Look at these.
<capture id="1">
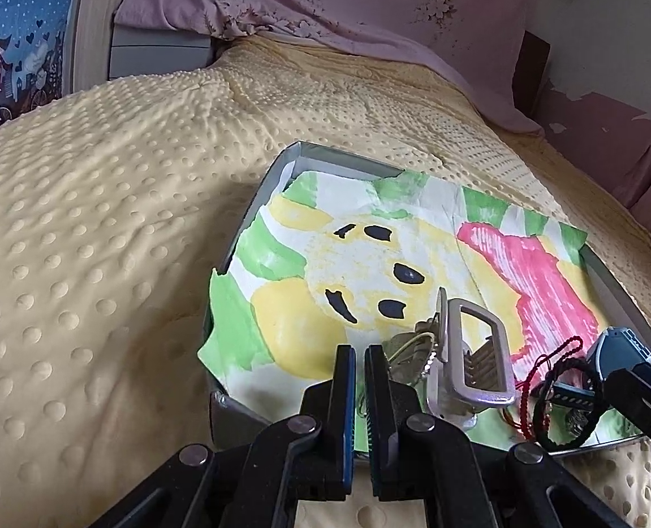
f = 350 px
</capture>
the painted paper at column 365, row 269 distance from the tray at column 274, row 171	0.093 m.
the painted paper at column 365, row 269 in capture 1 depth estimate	0.223 m.
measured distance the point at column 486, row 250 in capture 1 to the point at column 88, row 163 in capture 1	0.353 m.
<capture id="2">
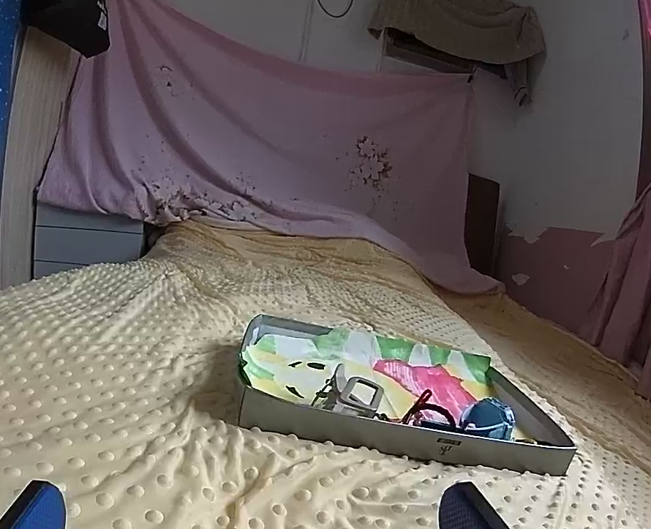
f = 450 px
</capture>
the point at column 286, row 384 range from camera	0.452 m.
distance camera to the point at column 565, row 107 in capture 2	1.635 m.
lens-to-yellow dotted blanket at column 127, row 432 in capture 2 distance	0.284 m.
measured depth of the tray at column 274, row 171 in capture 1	0.236 m.
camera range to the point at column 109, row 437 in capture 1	0.101 m.
